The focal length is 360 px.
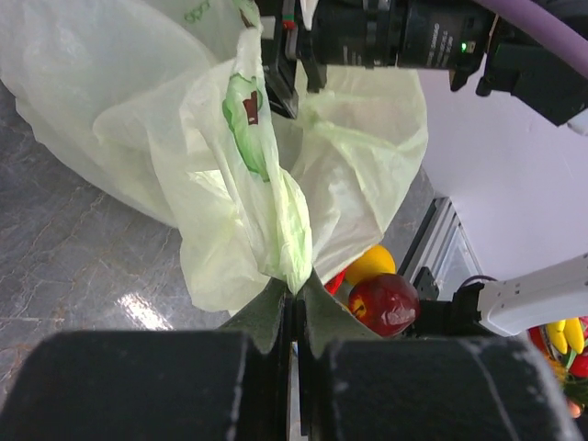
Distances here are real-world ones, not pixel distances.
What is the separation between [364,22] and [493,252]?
0.76m

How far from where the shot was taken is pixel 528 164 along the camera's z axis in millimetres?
666

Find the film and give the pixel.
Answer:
(243, 147)

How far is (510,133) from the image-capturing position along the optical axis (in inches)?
25.55

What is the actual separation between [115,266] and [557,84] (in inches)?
13.34

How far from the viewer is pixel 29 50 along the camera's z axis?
22.8 centimetres

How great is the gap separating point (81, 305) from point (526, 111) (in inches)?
27.59

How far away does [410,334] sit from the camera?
59.4 centimetres

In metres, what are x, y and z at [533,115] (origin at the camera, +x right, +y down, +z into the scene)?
(0.401, -0.183, 0.611)

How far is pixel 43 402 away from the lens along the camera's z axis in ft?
0.10

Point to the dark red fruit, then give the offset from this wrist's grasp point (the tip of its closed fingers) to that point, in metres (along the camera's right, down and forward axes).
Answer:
(384, 303), offset (0.096, 0.072, 0.247)

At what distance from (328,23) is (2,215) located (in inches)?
10.17

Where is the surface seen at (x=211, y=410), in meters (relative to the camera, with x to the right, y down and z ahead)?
(-0.007, 0.016, 0.030)

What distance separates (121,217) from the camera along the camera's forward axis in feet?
1.01

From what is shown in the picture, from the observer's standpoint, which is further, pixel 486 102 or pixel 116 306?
pixel 486 102

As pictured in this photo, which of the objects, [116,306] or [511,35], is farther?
[116,306]

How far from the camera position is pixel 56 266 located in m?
0.27

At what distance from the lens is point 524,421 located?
2.9 cm

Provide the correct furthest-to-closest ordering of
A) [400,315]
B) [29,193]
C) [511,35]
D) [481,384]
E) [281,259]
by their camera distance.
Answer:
[400,315] → [29,193] → [511,35] → [281,259] → [481,384]
